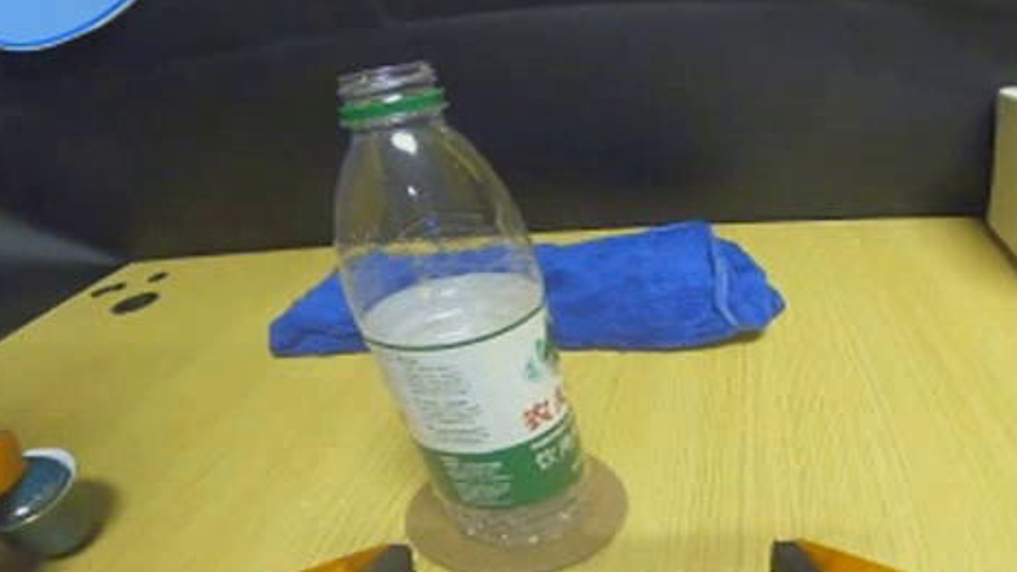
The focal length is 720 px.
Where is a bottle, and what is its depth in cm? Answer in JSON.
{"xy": [439, 276], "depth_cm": 21.3}
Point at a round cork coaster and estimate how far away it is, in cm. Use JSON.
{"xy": [450, 549], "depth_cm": 30.5}
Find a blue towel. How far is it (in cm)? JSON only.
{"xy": [662, 287], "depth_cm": 50.7}
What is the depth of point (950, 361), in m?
0.41
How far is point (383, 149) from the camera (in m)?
0.20
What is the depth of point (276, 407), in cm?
44.7
